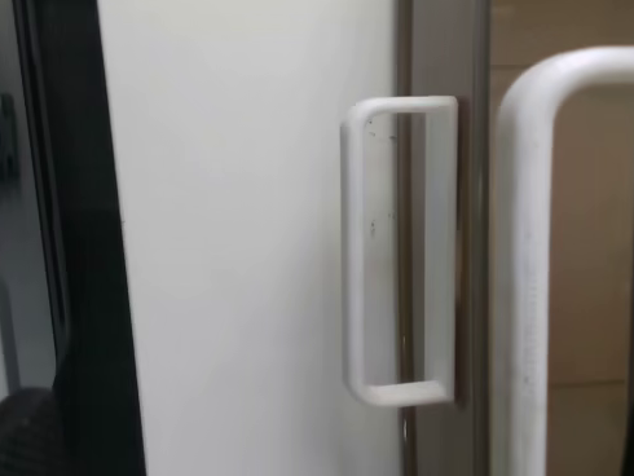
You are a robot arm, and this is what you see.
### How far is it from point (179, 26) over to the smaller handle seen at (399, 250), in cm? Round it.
12 cm

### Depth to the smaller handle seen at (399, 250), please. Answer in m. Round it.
0.31 m

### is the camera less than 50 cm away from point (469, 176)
yes

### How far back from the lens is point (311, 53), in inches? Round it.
12 in

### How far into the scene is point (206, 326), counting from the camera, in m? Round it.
0.31 m

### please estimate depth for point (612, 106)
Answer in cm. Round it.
32 cm

